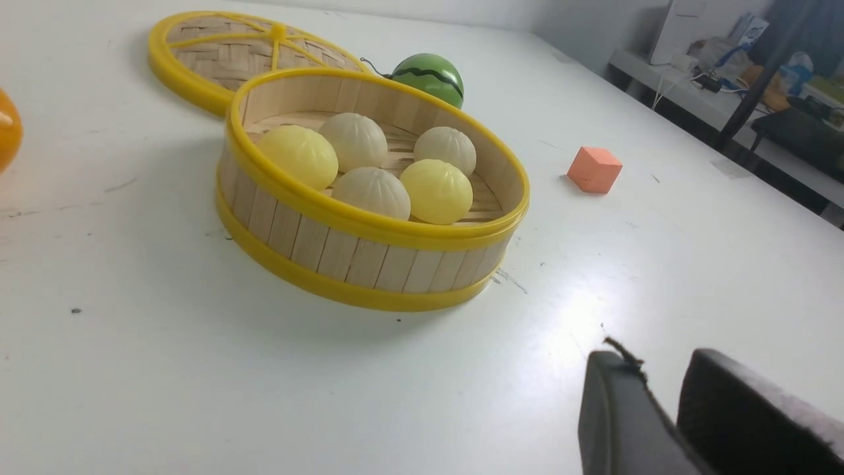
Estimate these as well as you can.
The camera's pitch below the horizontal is 33°.
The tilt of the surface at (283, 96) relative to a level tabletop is 83°.
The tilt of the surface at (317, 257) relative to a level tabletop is 88°.
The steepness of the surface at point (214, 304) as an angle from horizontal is 0°.
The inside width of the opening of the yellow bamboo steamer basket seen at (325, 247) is 8.4 in.
